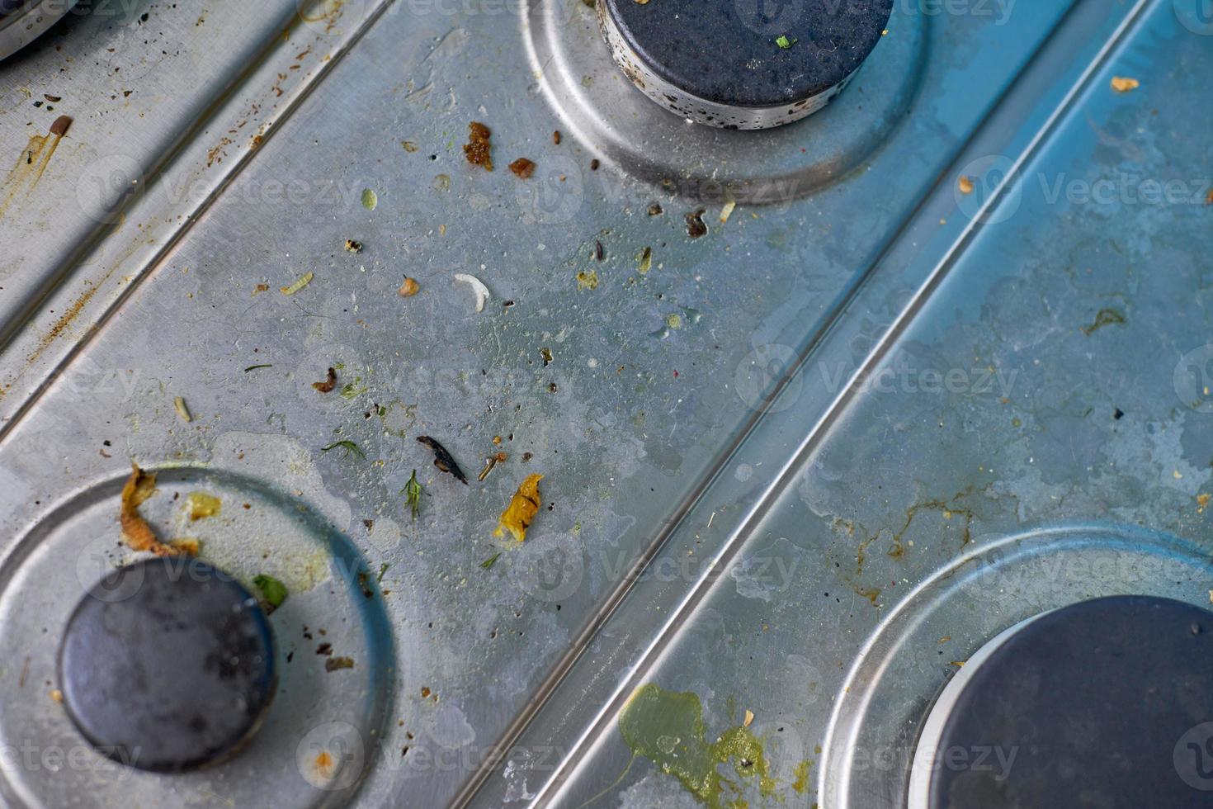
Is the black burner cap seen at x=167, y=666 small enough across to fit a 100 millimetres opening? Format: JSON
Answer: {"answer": true}
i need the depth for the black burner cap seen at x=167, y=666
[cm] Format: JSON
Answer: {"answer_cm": 25.0}
